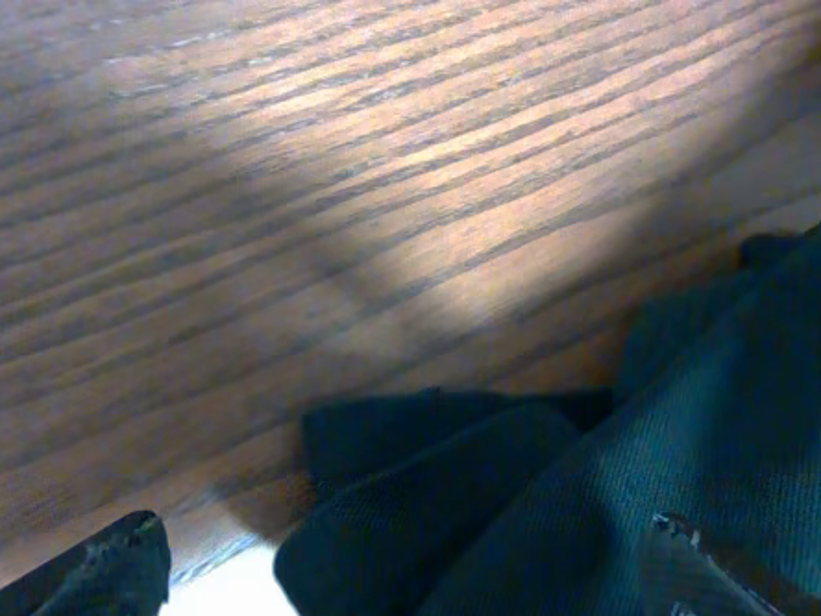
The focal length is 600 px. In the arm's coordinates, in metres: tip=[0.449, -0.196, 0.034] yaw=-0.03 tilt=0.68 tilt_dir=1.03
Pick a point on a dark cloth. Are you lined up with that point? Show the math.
Dark cloth: pixel (794, 422)
Spot straight below the gripper: (353, 516)
Error right in the image ≈ 0.076 m
Error up in the image ≈ 0.019 m
Image right, in the arm's axes = (cos(yaw), sin(yaw)) = (cos(-0.03), sin(-0.03)) = (1.000, -0.030)
Image up, in the arm's axes = (-sin(yaw), cos(yaw)) = (0.030, 1.000)
Move = error right × image right + error up × image up = 0.076 × (1.000, -0.030) + 0.019 × (0.030, 1.000) = (0.077, 0.017) m
New position = tip + move = (0.449, -0.196) + (0.077, 0.017) = (0.526, -0.179) m
Distance to move = √(0.077² + 0.017²) = 0.079 m
Lined up (within 0.02 m)? 0.079 ≥ 0.02, so no
